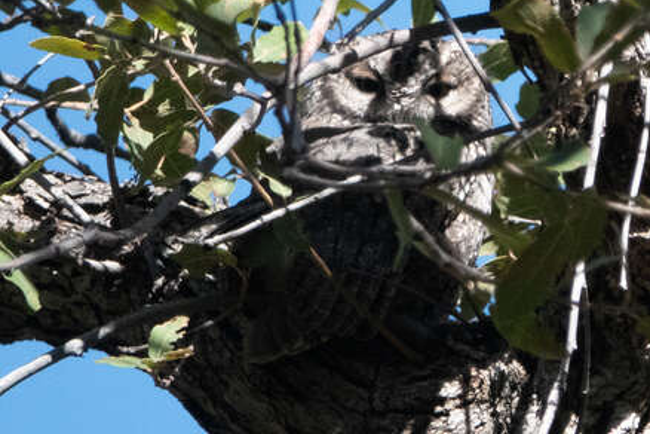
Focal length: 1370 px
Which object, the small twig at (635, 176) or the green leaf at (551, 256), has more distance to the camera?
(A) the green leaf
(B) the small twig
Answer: B
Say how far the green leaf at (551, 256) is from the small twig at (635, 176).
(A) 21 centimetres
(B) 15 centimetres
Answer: B
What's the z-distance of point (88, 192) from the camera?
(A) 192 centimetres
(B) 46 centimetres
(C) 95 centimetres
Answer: C
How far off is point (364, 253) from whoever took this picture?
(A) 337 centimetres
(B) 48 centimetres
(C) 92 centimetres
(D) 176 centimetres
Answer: C
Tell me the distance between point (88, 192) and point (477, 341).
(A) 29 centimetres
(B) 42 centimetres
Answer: A
